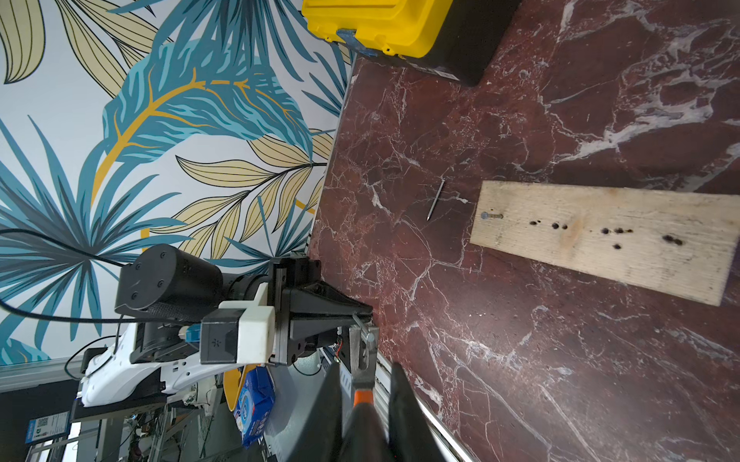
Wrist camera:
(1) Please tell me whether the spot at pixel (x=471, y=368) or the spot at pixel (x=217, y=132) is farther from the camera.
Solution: the spot at pixel (x=217, y=132)
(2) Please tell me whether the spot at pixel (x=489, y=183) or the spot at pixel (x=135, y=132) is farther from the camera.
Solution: the spot at pixel (x=135, y=132)
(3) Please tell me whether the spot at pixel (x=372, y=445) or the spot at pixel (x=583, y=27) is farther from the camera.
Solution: the spot at pixel (x=583, y=27)
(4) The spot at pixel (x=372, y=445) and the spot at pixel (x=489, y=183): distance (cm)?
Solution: 33.2 cm
